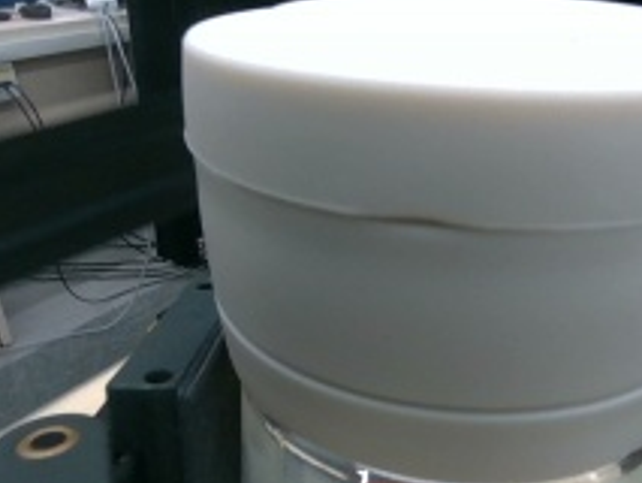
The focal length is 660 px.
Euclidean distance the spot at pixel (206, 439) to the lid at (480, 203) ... 5 centimetres
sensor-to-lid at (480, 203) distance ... 5 centimetres
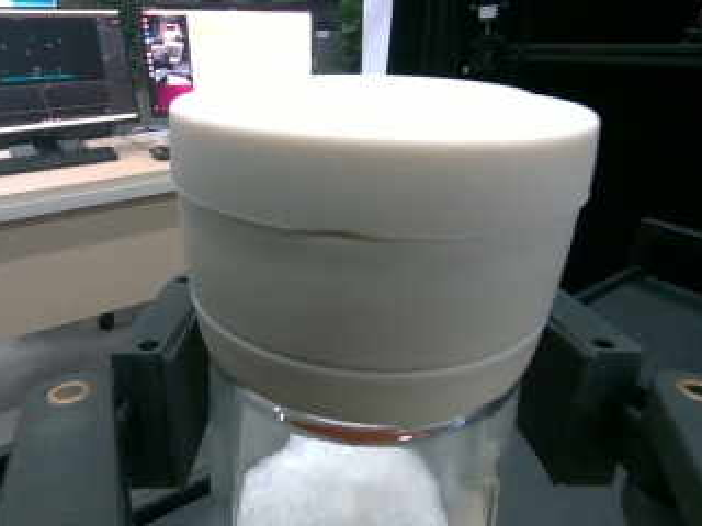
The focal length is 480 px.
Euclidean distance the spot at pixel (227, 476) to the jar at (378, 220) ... 5 centimetres
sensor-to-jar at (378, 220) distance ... 5 centimetres
